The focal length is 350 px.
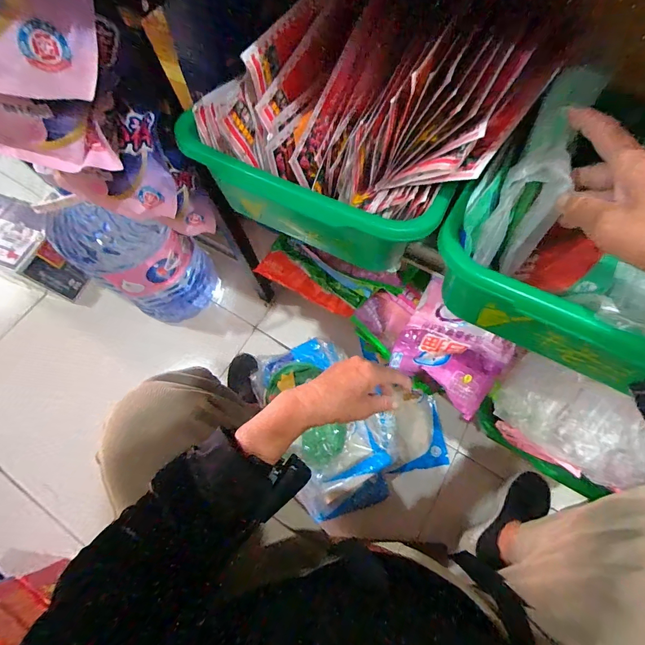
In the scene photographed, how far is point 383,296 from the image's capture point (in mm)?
642

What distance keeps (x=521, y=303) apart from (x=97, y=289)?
109.1 cm

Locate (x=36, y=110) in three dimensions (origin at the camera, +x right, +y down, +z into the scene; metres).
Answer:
(-0.256, -0.192, 0.312)

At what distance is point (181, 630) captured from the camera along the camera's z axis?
31.8 cm

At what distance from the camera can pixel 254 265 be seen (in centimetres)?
76.7

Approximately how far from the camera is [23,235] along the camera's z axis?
2.792 feet

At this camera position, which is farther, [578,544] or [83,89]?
[578,544]

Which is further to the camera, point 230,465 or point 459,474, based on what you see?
point 459,474

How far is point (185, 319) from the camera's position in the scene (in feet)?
3.124

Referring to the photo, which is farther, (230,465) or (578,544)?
(578,544)

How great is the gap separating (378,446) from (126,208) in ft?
2.154

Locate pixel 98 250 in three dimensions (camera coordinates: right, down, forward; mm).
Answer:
(-486, -160, 772)

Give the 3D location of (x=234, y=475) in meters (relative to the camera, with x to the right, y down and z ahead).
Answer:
(-0.088, 0.153, 0.371)

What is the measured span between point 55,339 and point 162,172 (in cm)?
95.4

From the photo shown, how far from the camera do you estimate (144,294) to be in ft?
2.607

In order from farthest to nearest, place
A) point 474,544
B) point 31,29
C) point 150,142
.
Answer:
point 474,544, point 150,142, point 31,29

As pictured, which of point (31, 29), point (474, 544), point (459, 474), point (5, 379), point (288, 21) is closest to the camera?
point (31, 29)

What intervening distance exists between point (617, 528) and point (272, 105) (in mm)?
607

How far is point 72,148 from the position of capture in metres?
0.337

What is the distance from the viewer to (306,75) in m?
0.368

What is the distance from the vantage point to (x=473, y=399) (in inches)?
19.04

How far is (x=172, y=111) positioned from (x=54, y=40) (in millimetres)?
157

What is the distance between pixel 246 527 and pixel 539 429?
37.4cm
